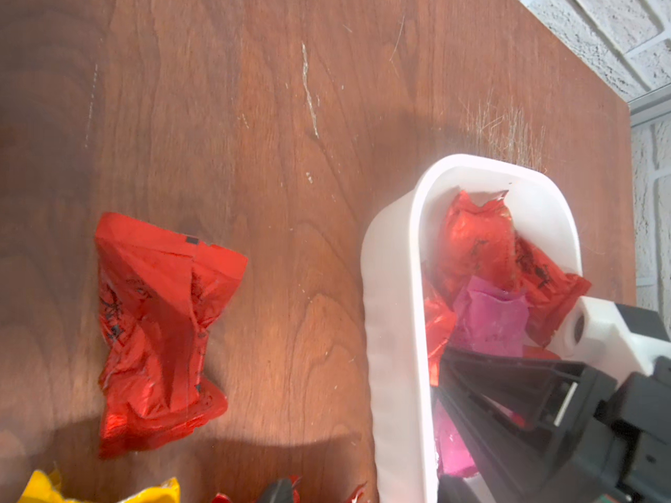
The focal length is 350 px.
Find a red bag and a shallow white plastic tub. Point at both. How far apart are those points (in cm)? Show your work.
Red bag: at (169, 280), depth: about 13.6 cm
Shallow white plastic tub: at (408, 414), depth: about 17.9 cm
Offset in the image plane: about 11.7 cm
Depth offset = 17.9 - 13.6 = 4.3 cm
Total distance = sqrt(offset in the image plane^2 + depth offset^2) = sqrt(11.7^2 + 4.3^2) = 12.5 cm
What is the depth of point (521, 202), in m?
0.25
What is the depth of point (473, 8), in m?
0.32
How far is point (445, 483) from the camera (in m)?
0.09
